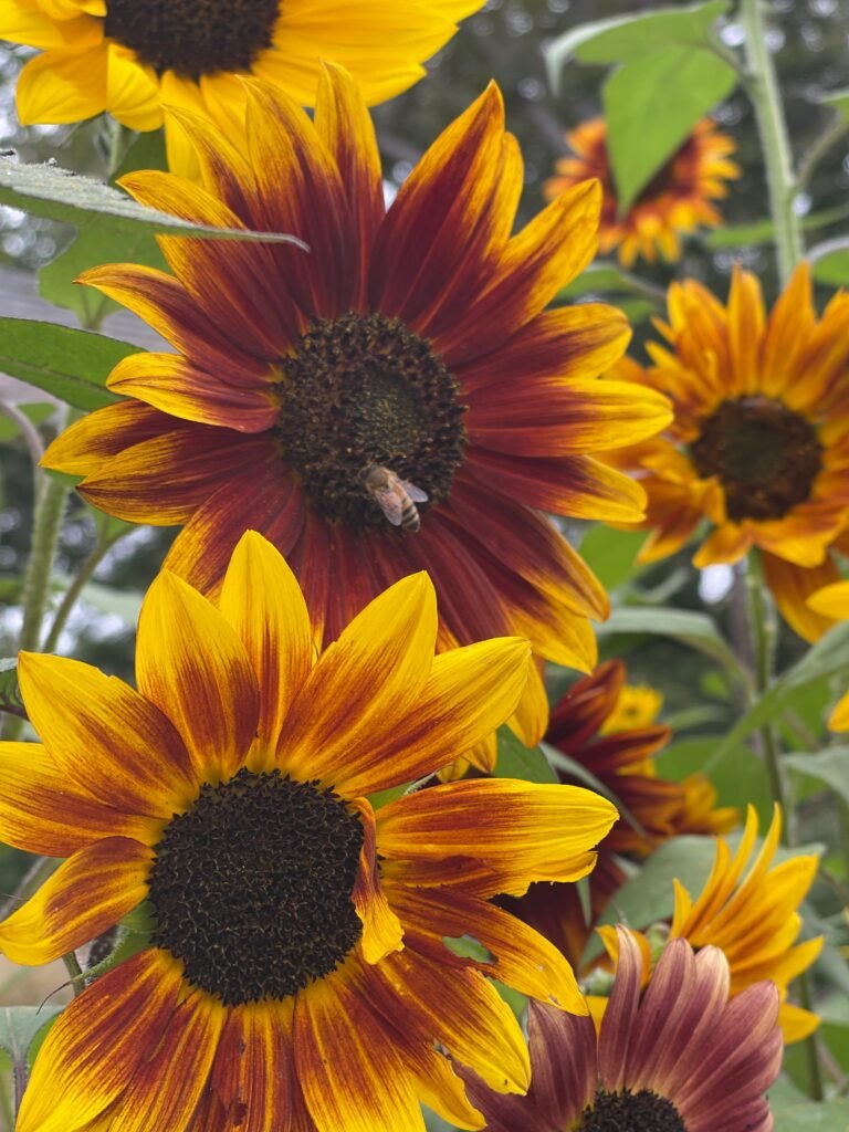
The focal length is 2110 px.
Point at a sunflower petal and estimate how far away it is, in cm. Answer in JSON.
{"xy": [269, 628], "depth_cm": 38.4}
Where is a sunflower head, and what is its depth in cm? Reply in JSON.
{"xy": [374, 377], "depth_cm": 45.0}
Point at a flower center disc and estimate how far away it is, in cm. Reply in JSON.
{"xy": [257, 888], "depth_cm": 39.9}
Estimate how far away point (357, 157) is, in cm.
44.2
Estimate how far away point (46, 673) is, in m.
0.37
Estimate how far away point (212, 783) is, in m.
0.40
